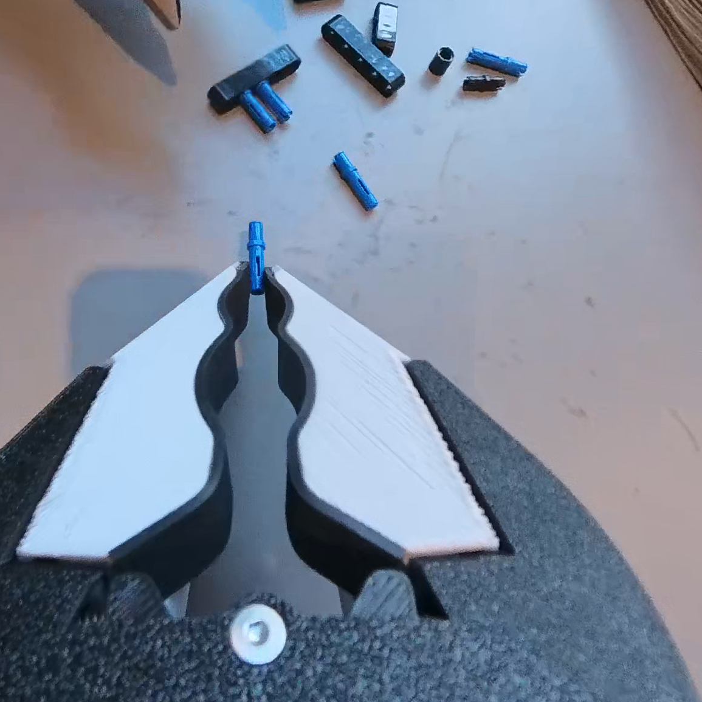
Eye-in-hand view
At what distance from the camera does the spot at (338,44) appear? 18.9 cm
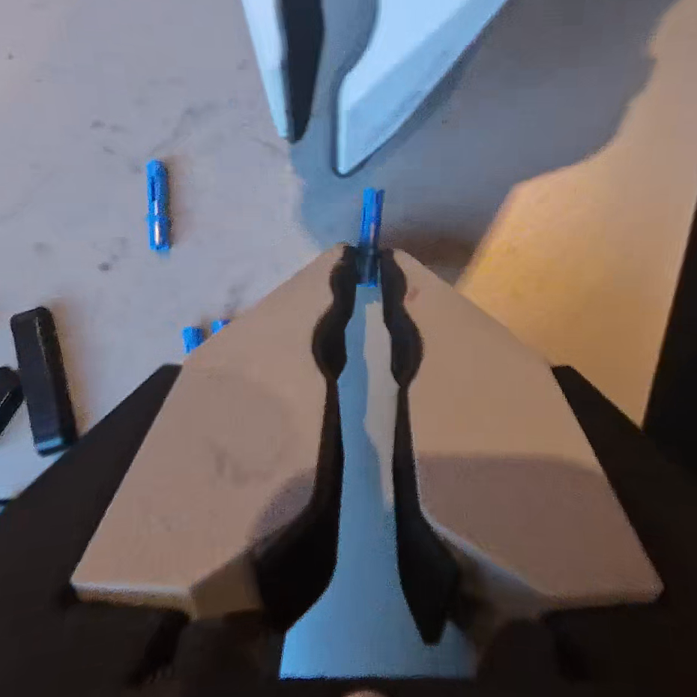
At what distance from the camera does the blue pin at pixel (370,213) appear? 14.6 cm
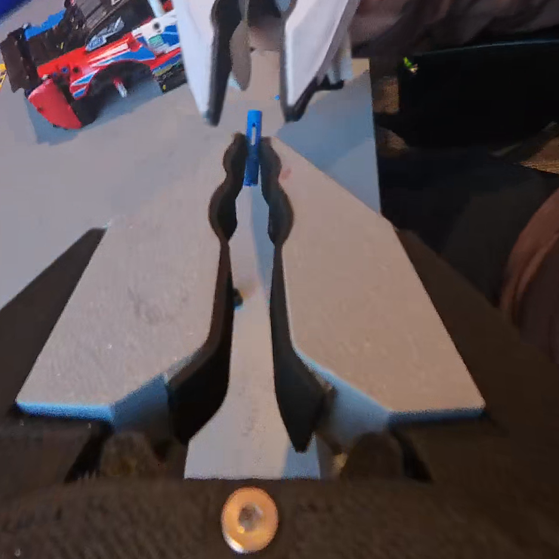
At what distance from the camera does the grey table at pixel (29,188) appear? 34.5 cm
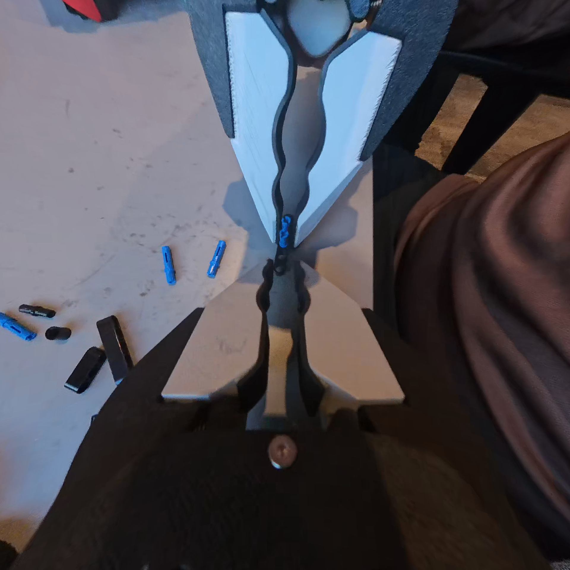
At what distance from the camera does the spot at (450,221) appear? 21.6 cm
